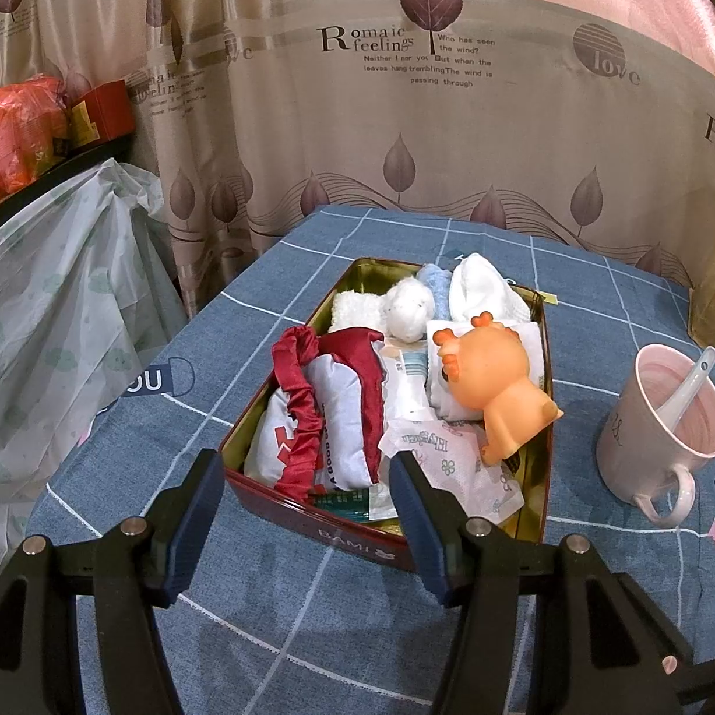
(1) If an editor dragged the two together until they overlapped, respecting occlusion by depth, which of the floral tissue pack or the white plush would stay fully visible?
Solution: the floral tissue pack
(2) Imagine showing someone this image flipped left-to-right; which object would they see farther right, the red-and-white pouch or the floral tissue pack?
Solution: the red-and-white pouch
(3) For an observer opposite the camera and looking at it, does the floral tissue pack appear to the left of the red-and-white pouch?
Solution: yes
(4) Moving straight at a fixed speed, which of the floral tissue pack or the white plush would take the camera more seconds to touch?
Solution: the white plush
